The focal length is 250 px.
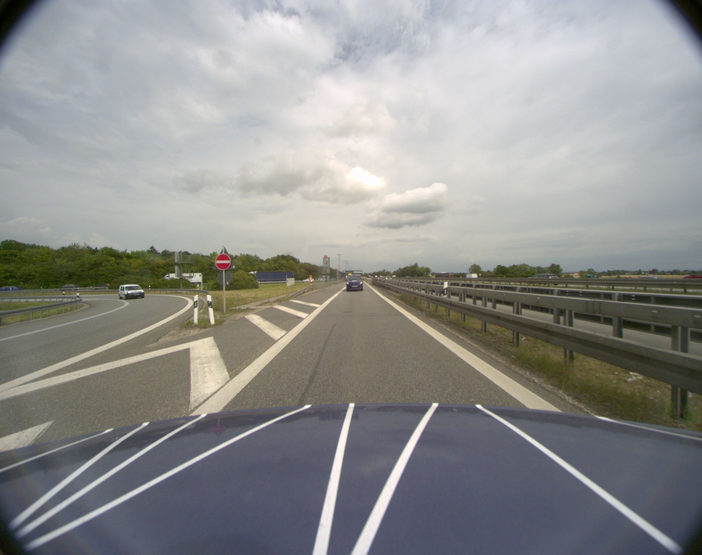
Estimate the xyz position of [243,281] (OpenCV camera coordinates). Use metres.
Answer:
(-19.10, 0.32, 43.14)

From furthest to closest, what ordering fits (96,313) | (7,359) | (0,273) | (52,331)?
(0,273) → (96,313) → (52,331) → (7,359)

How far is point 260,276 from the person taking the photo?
253 ft

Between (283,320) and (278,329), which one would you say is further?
(283,320)

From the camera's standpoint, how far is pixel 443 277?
2084 inches

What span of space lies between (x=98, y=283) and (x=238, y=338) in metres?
86.6

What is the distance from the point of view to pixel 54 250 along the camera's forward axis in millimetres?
76384

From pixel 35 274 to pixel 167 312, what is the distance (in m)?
86.1

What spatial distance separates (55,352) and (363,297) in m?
15.5

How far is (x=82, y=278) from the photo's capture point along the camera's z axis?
212ft

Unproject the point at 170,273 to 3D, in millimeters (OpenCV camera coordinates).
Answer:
(-48431, -1719, 65518)

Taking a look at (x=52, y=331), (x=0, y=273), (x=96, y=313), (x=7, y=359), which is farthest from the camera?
(x=0, y=273)

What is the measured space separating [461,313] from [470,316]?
1.81 ft

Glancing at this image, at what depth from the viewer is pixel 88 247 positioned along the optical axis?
7107 centimetres

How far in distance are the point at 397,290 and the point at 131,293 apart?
106 ft

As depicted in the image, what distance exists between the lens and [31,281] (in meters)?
61.7

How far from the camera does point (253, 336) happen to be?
717 centimetres

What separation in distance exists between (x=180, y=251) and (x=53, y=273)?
2137 inches

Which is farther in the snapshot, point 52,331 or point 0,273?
point 0,273

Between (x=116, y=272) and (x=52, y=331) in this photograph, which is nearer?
(x=52, y=331)

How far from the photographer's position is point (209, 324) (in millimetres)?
9254

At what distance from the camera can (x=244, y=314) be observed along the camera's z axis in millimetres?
12002

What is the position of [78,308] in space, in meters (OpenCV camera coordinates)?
(-24.92, 2.54, 22.42)
